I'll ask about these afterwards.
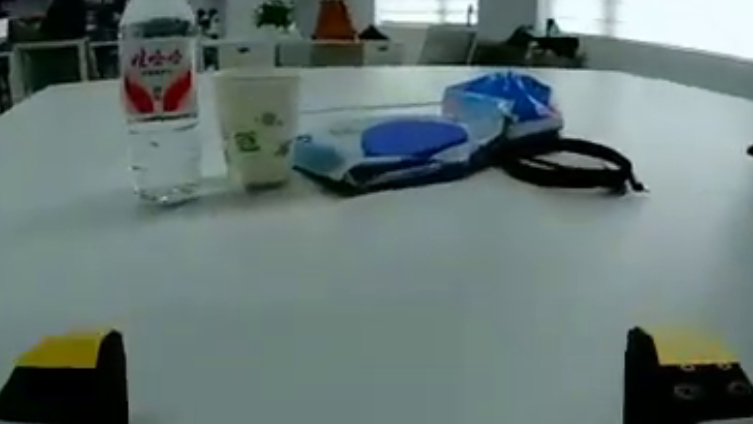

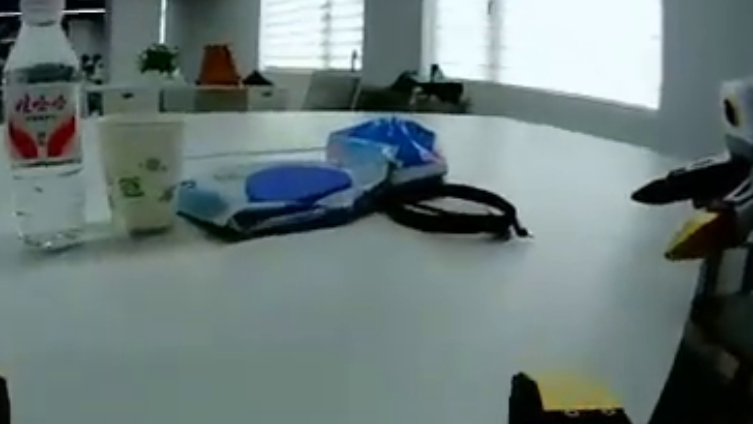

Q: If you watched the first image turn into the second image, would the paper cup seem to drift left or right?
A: left
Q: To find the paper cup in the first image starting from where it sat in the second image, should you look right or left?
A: right
